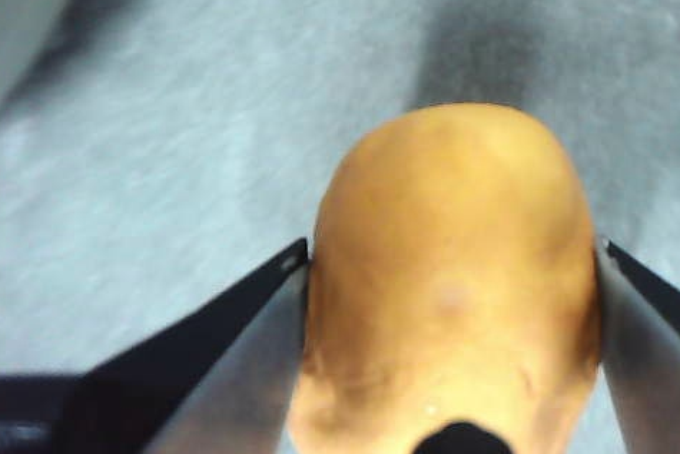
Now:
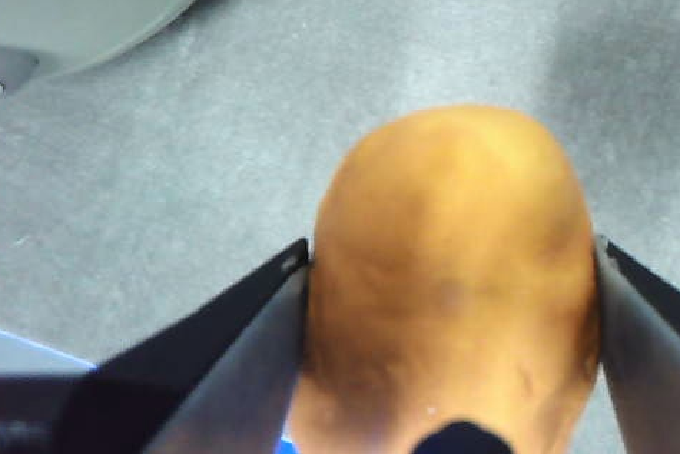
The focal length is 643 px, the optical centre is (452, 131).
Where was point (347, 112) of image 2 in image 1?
hidden
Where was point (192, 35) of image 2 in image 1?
[21, 131]
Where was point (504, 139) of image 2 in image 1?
moved
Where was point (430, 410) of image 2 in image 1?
moved
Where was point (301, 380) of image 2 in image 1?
moved
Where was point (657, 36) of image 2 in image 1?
out of view
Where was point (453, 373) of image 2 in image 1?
moved
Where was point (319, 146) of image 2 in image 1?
hidden
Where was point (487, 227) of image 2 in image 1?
moved
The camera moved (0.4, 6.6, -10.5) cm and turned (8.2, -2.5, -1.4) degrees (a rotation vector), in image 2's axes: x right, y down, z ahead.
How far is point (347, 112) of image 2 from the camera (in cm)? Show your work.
In image 1: hidden, so can't triangulate
Estimated depth ≈ 27.7 cm
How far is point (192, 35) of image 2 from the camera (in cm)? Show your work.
In image 1: (21, 131)
Lens distortion: small
Corrected for the turn = (21, 131) rotated by (-8.2, 2.5, 1.4) degrees = (56, 212)
Disparity in y = 212 − 35 = 177 px
Pixels from centre = 212 − 131 = 81 px
Depth = (focal length × move down − pixels from centre × move ahead) / disparity = (643 × 6.6 − 81 × (-10.5)) / 177 = (4243.8 − (-850.5)) / 177 = 5094.3 / 177 = 28.8 cm
